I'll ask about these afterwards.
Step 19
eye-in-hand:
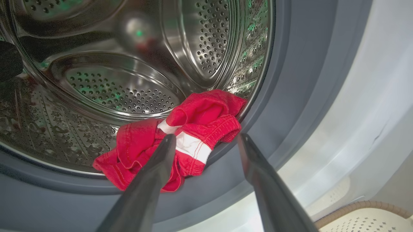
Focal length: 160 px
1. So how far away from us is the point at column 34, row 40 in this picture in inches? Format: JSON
{"value_in": 11.2}
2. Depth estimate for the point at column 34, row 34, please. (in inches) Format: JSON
{"value_in": 11.2}
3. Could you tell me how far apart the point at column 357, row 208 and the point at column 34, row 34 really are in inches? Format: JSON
{"value_in": 26.4}
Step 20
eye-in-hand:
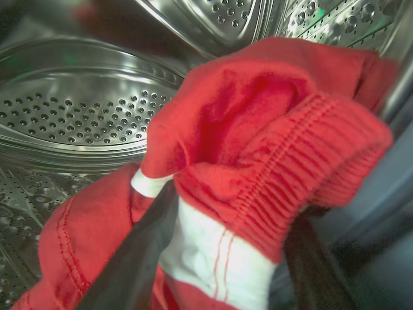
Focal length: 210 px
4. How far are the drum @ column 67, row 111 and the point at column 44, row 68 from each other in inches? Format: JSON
{"value_in": 2.5}
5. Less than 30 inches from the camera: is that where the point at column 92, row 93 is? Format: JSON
{"value": true}
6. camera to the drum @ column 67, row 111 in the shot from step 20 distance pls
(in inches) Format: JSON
{"value_in": 12.9}
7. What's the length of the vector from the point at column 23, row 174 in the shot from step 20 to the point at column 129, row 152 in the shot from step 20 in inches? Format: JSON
{"value_in": 5.7}
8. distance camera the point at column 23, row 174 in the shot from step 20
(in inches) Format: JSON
{"value_in": 11.9}
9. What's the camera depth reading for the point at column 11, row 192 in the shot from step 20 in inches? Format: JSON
{"value_in": 10.9}
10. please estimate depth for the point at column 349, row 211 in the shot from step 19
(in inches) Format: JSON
{"value_in": 9.8}
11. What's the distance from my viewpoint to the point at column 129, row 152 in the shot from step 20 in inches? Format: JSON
{"value_in": 14.8}
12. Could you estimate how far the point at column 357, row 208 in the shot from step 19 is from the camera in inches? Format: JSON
{"value_in": 9.9}
